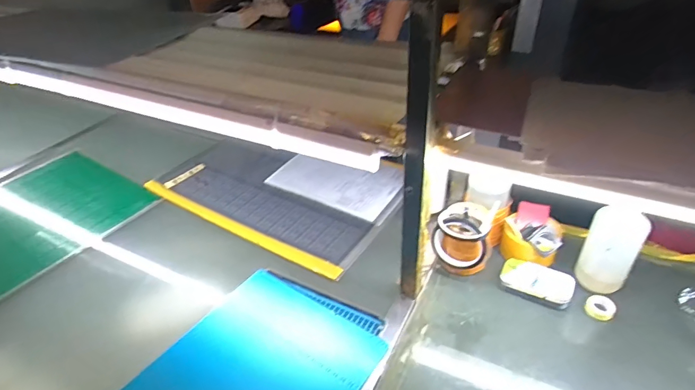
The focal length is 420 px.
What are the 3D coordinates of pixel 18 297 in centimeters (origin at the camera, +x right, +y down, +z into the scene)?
(-60.4, 18.8, 78.0)

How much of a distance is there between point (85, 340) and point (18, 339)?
10.1 cm

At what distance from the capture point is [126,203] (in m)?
1.00

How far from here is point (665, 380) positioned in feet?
2.02

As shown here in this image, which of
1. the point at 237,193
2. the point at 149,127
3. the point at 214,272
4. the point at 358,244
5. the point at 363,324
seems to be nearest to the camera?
the point at 363,324

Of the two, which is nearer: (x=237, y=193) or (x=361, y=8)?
(x=237, y=193)

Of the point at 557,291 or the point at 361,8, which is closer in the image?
the point at 557,291

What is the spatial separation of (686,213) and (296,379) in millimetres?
555

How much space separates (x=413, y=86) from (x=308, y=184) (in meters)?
0.57

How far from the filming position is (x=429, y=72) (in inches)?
19.17

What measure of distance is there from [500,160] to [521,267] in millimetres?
276

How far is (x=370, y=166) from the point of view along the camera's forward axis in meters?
0.59

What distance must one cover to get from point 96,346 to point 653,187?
0.90 m

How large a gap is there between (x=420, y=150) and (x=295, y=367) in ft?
1.24

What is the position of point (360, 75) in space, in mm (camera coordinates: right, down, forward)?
(23, -212, 750)

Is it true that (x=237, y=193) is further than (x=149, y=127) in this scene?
No

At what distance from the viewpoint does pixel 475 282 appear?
776mm

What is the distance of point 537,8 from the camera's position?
1.50 m

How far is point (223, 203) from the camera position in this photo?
0.97 metres

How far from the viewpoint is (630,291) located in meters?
0.71

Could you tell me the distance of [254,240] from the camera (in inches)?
34.70

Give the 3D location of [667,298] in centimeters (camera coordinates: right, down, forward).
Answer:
(53.7, 17.4, 71.2)

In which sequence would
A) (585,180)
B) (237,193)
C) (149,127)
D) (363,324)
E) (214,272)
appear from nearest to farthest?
(585,180) < (363,324) < (237,193) < (214,272) < (149,127)
